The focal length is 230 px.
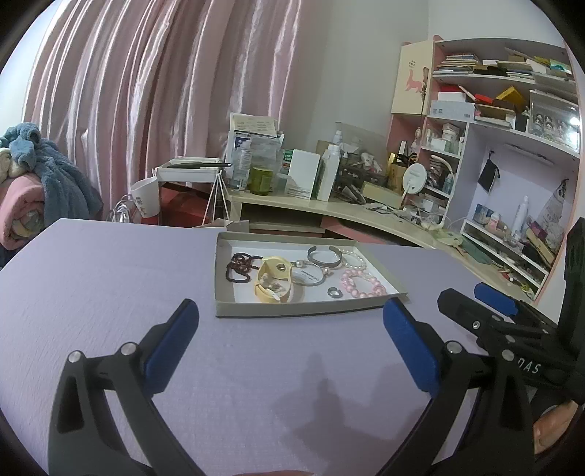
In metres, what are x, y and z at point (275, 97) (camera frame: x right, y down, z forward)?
(-0.077, -0.677, 0.922)

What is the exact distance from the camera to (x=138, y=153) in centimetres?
80.0

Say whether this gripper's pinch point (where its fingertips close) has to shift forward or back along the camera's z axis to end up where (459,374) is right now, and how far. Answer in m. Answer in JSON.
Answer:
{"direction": "back", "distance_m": 0.081}

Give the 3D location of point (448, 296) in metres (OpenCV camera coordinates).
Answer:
(0.108, 0.039, 0.124)

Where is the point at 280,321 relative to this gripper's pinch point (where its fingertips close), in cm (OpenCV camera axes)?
(-1.4, 6.8, 13.9)

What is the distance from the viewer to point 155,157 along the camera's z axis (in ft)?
2.845

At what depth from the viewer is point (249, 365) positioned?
20.2 centimetres

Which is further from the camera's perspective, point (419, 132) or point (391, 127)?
point (391, 127)

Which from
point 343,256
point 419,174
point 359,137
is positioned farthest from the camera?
point 359,137

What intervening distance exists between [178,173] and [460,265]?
931mm

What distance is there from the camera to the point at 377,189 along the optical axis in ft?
3.404

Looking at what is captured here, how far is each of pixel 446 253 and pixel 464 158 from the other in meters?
0.514

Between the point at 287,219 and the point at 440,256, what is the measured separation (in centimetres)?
57.6

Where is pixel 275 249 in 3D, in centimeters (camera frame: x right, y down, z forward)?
(-3.2, 1.9, 43.6)

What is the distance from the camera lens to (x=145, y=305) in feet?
0.761

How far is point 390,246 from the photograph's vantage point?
22.80 inches

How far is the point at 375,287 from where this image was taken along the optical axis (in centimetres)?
35.8

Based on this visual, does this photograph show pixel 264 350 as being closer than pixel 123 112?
Yes

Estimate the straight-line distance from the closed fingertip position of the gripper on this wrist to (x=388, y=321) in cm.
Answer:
5.8

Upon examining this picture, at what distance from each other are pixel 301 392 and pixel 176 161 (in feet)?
2.851

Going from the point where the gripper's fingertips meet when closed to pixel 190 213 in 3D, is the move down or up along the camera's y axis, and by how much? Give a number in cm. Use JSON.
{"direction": "up", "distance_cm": 12.0}

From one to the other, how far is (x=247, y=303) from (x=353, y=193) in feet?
3.002

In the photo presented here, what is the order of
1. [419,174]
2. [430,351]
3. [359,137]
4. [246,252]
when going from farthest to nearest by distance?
[359,137] → [419,174] → [246,252] → [430,351]

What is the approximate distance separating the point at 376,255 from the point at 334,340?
0.309 meters

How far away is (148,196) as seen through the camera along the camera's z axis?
565 millimetres

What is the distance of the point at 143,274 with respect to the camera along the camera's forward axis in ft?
0.923

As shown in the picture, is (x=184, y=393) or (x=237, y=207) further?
(x=237, y=207)
